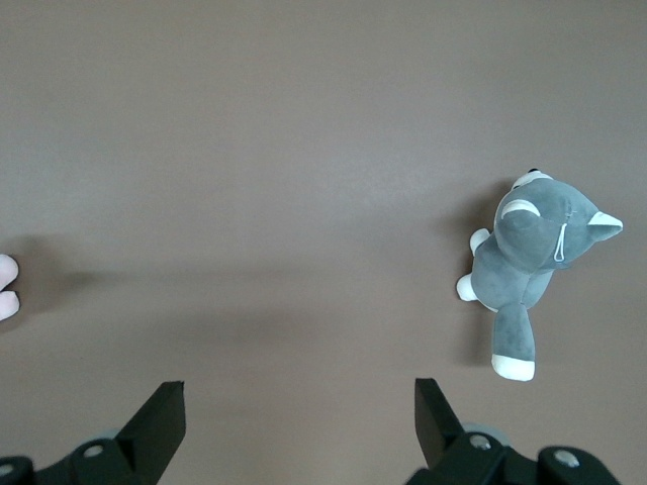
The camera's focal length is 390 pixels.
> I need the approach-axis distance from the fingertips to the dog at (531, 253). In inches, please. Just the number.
12
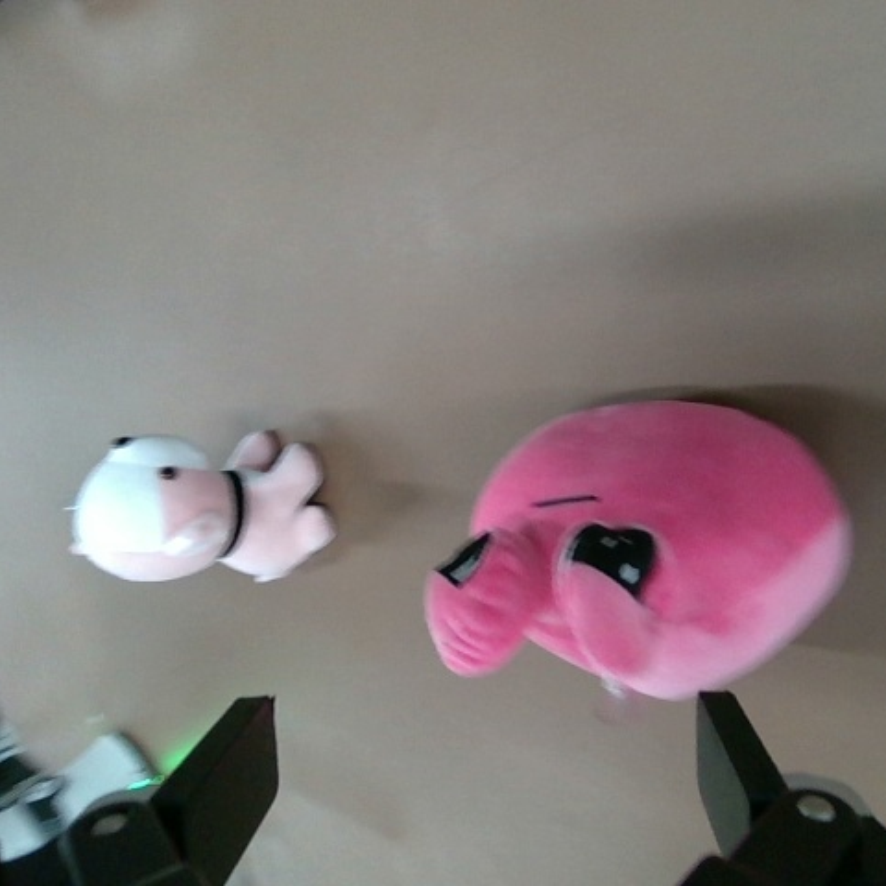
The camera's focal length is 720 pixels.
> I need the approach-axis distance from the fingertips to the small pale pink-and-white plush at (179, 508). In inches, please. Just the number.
14
